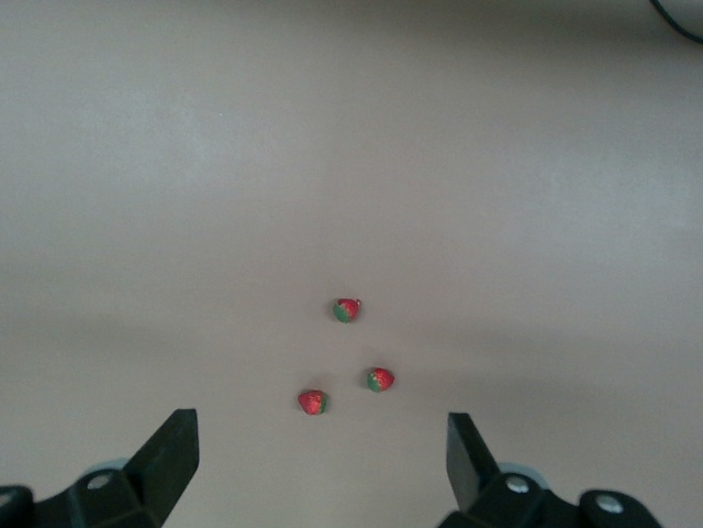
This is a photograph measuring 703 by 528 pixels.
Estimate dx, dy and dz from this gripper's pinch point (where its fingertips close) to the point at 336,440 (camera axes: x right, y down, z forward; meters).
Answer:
(-0.014, 0.187, 0.435)

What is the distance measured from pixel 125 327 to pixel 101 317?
0.035 metres

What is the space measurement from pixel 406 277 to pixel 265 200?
0.697 ft

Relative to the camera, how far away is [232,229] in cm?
56.0

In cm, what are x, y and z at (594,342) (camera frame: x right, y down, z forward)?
(33.2, 10.6, 58.3)

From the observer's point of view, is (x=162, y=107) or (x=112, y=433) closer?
(x=162, y=107)

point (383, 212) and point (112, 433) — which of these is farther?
point (112, 433)

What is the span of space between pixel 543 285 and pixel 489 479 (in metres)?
0.510

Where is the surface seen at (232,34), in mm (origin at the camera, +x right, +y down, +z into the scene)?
(-153, -289, 529)

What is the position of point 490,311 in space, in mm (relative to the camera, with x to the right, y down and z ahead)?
(185, 62, 576)

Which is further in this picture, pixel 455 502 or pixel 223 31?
pixel 455 502

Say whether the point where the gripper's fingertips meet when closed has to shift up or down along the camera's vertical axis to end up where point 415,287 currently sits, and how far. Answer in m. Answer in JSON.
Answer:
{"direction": "up", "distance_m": 0.030}

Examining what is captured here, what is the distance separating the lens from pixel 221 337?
578mm

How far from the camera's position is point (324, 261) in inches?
22.29

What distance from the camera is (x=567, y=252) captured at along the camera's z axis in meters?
0.566

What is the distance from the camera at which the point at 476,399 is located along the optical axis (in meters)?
0.591

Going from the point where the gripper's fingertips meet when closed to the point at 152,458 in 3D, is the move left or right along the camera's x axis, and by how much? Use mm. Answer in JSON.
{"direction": "left", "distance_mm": 45}

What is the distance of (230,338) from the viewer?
578 mm

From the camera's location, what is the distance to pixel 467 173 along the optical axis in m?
0.553

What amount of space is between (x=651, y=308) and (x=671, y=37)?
349 mm

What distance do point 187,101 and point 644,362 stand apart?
708mm

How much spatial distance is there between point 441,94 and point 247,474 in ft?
1.915

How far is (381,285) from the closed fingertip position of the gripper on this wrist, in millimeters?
411

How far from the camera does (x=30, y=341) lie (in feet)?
1.891

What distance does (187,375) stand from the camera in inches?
23.02
